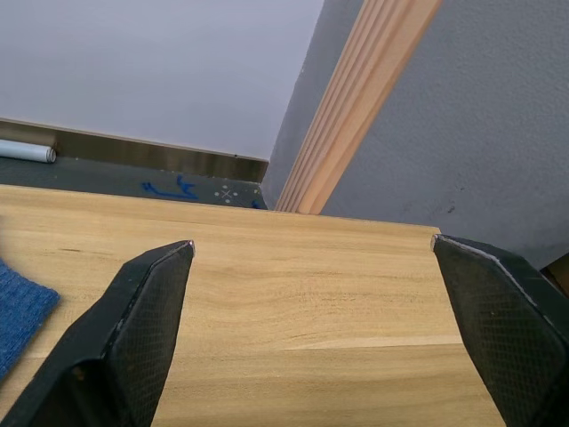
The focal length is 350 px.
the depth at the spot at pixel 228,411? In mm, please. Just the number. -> 147
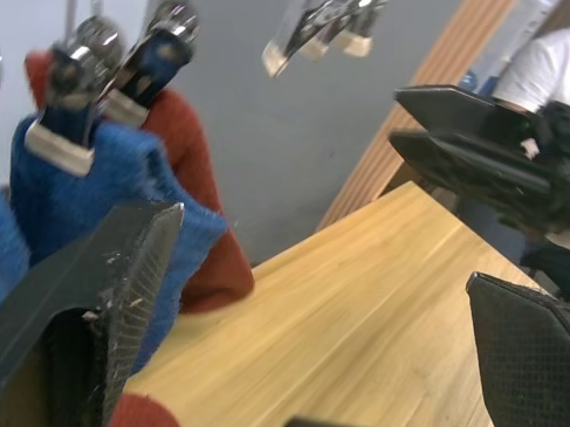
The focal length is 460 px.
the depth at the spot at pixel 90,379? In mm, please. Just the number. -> 64
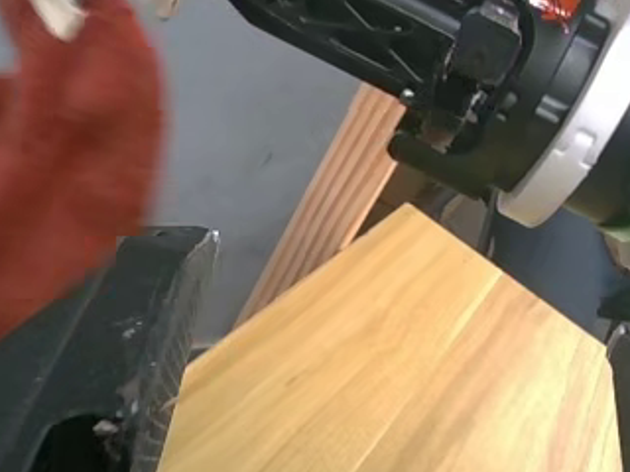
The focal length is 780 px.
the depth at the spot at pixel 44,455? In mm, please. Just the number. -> 61
